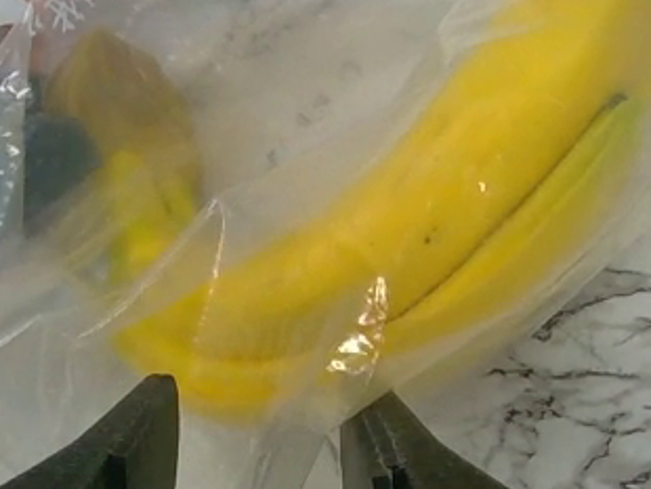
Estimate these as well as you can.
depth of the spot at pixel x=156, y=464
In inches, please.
4.7
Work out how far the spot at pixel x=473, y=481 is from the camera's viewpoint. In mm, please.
94
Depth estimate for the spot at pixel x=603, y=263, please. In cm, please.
21.0
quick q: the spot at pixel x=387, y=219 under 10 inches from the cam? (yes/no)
yes
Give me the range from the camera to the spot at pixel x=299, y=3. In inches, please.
9.7
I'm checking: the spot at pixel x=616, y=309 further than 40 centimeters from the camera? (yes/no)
no
